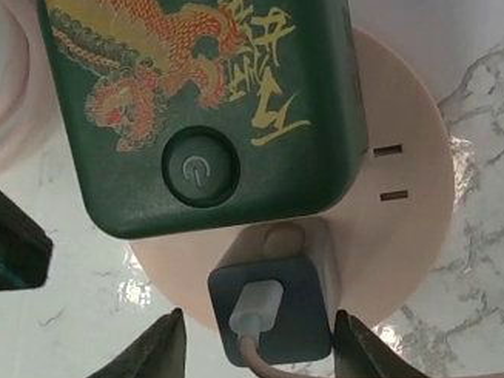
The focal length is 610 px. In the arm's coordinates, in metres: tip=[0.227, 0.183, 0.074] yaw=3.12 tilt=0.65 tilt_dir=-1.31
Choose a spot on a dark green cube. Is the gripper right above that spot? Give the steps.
Dark green cube: at (201, 42)
Going straight down, the gripper lands at: (257, 329)
Error right in the picture: about -0.004 m
Error up in the picture: about 0.066 m
Picture right, in the arm's axes = (cos(yaw), sin(yaw)) = (cos(3.12), sin(3.12)) = (-1.000, 0.022)
Picture up, in the arm's axes = (-sin(yaw), cos(yaw)) = (-0.022, -1.000)
Move = error right * picture right + error up * picture up = -0.004 * (-1.000, 0.022) + 0.066 * (-0.022, -1.000) = (0.003, -0.066) m
Target = tip + move = (0.227, 0.183) + (0.003, -0.066) = (0.230, 0.117) m
Length of the move = sqrt(0.003^2 + (-0.066)^2) = 0.066 m
Lined up (within 0.02 m)? 0.066 >= 0.02, so no
